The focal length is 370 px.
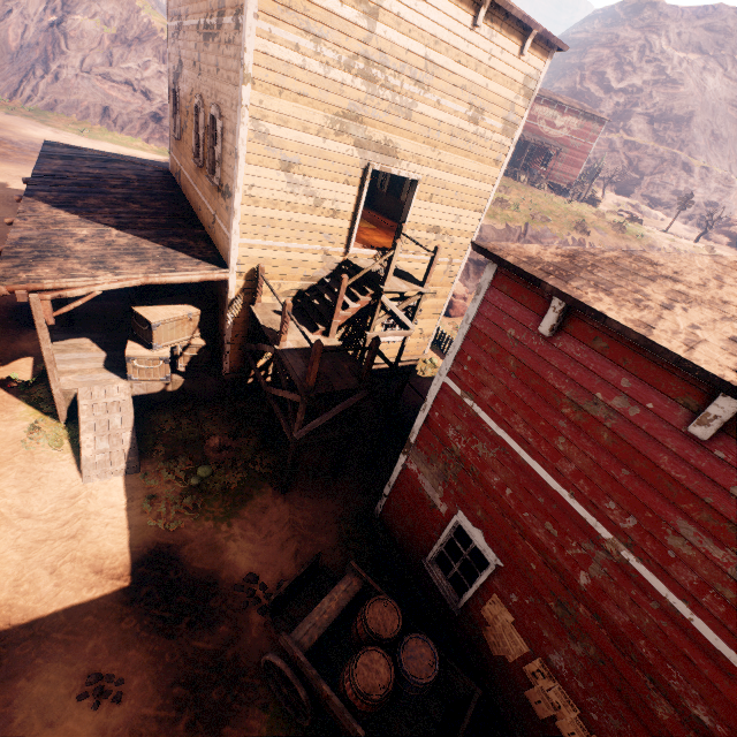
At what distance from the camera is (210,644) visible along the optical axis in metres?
6.47

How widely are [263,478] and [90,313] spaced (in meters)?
7.80

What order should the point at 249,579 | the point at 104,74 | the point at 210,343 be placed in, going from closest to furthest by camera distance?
the point at 249,579, the point at 210,343, the point at 104,74

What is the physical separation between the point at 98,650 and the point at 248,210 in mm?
8806

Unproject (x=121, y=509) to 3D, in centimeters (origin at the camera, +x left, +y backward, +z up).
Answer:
(533, -795, -304)

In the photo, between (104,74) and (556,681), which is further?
(104,74)

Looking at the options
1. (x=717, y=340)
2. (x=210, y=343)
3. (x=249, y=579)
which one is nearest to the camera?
(x=717, y=340)

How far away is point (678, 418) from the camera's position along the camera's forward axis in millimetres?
3568

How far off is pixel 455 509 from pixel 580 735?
9.89ft

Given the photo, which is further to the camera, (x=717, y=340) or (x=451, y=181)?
(x=451, y=181)

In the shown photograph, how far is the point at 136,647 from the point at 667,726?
24.5ft

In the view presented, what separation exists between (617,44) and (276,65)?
3202 inches

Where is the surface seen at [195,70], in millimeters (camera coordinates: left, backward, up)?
(4806, -10219, 8255)

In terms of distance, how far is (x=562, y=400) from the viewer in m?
4.51

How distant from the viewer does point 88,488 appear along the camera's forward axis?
8109mm

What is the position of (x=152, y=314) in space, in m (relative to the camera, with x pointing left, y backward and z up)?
(5.46, -9.32, 1.35)

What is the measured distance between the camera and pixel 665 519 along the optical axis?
3.73 m

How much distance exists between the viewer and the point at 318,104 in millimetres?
7984

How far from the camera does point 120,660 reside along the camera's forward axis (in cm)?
600

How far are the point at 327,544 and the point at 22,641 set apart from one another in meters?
5.30

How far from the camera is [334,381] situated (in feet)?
26.3

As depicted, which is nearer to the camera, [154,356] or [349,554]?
[349,554]

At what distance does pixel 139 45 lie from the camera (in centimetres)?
3962
